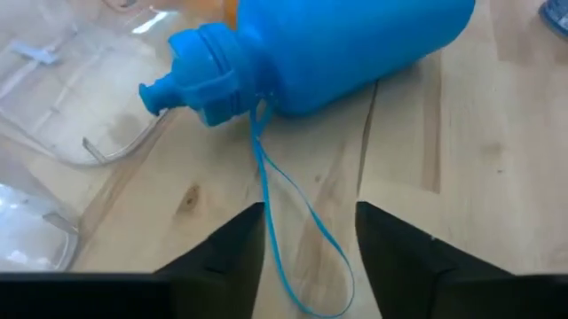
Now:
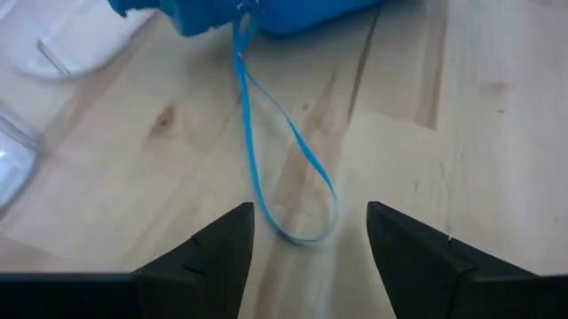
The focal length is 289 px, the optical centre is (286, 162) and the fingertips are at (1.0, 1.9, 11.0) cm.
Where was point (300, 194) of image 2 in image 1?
[317, 267]
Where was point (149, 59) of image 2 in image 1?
[175, 141]
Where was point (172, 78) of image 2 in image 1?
[196, 158]
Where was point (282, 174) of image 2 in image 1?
[300, 248]
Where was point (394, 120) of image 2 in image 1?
[400, 185]
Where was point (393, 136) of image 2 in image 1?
[400, 202]
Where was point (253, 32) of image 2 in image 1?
[268, 115]
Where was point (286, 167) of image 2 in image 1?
[303, 241]
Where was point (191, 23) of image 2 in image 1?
[214, 115]
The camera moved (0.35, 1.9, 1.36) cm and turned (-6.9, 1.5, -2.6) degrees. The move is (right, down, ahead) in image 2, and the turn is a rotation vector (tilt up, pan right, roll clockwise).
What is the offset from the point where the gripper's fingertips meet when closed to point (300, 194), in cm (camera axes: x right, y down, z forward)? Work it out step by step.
Match in image 1: (317, 267)
Lens distortion: small
With the camera's turn undone = (317, 267) rotated by (6.9, -1.5, 2.6) degrees = (305, 230)
Shift in y = 230 - 194 = 36 px
Pixels from centre = 230 - 162 = 68 px
Depth = (focal length * move down - pixels from centre * move ahead) / shift = (289 * 1.9 - 68 * 1.36) / 36 = (549.1 - 92.48) / 36 = 456.62 / 36 = 12.7 cm
Right of the camera = (x - centre x) * depth / focal length = (300 - 286) * 12.7 / 289 = 0.6 cm
Down from the camera = (y - centre y) * depth / focal length = (194 - 162) * 12.7 / 289 = 1.4 cm
From the fingertips = (right, down, depth) - fingertips = (0.6, 1.4, 12.7) - (1.0, 1.9, 11.0) = (-0.4, -0.5, 1.7) cm
Between the fingers? no
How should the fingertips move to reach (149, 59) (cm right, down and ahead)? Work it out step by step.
Match in image 1: (175, 141)
Lens distortion: small
With the camera's turn undone = (175, 141) rotated by (6.9, -1.5, 2.6) degrees = (166, 100)
Shift in y = 100 - 59 = 41 px
Pixels from centre = 100 - 162 = -62 px
Depth = (focal length * move down - pixels from centre * move ahead) / shift = (289 * 1.9 - (-62) * 1.36) / 41 = (549.1 - (-84.32)) / 41 = 633.42 / 41 = 15.4 cm
Right of the camera = (x - centre x) * depth / focal length = (149 - 286) * 15.4 / 289 = -7.3 cm
Down from the camera = (y - centre y) * depth / focal length = (59 - 162) * 15.4 / 289 = -5.5 cm
From the fingertips = (right, down, depth) - fingertips = (-7.3, -5.5, 15.4) - (1.0, 1.9, 11.0) = (-8.3, -7.4, 4.4) cm
Between the fingers? no
